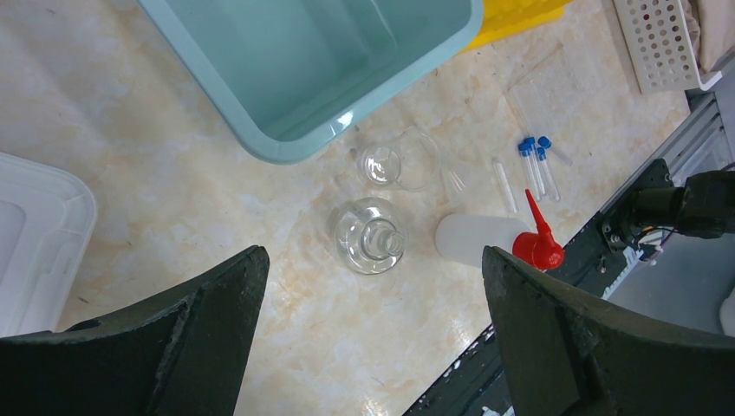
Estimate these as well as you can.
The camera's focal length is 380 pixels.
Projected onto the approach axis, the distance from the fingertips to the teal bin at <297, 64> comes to twenty-seven centimetres.
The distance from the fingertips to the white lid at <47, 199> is twenty-nine centimetres.
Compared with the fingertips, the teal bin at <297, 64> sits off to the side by eight centimetres left.
